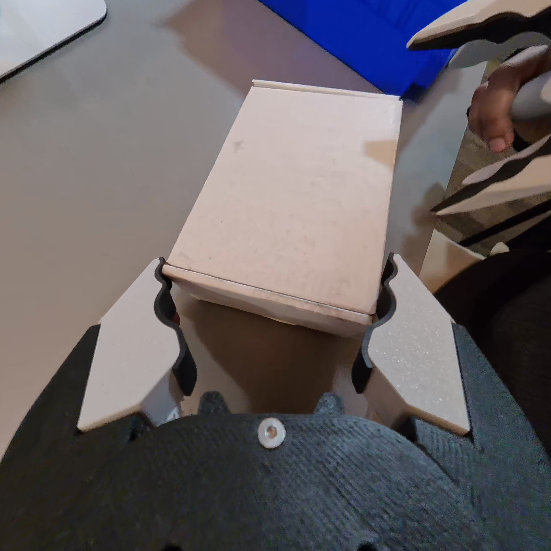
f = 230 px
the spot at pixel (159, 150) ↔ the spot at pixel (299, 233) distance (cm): 15.8
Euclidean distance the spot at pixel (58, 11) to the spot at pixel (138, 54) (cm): 7.6
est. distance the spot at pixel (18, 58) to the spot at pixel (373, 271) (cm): 32.2
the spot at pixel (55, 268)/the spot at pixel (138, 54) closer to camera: spot at pixel (55, 268)
